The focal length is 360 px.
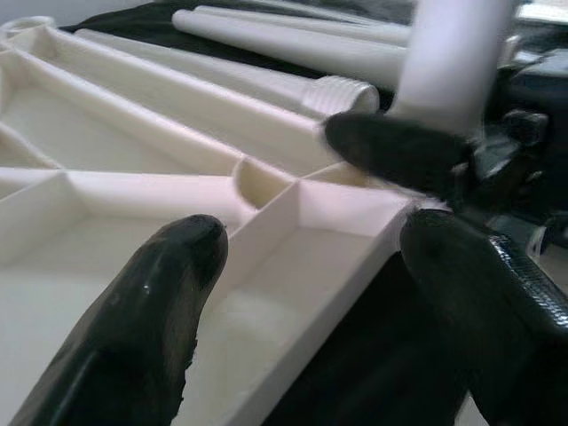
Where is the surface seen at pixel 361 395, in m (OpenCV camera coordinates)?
(0.030, 0.074, 0.142)

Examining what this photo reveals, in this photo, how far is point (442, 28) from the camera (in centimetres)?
14.0

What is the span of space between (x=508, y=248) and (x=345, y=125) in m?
0.098

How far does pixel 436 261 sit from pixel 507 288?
0.88 inches

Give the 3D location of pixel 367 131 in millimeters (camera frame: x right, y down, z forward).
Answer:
(34, -33, 149)

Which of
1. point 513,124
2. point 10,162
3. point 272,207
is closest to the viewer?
point 513,124

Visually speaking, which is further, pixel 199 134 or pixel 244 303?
pixel 199 134

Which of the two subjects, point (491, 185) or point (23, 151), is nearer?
point (491, 185)

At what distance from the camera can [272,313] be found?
0.146 metres

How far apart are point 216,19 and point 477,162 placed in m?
0.368

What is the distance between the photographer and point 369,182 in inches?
7.37

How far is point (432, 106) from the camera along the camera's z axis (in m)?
0.154

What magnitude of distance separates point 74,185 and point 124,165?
0.113ft

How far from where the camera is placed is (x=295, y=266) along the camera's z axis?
16.5 centimetres

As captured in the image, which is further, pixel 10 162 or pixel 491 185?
pixel 10 162

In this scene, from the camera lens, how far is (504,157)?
0.130 meters

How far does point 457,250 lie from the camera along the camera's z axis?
0.249 feet

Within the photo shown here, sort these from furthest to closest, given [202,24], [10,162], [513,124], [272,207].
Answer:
[202,24] → [10,162] → [272,207] → [513,124]

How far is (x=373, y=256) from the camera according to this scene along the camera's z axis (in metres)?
0.166

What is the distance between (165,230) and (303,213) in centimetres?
10.7

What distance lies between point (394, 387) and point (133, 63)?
0.295 m

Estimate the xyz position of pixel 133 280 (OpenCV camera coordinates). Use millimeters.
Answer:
(-27, 13, 64)

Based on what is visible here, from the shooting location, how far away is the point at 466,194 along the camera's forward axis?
135mm
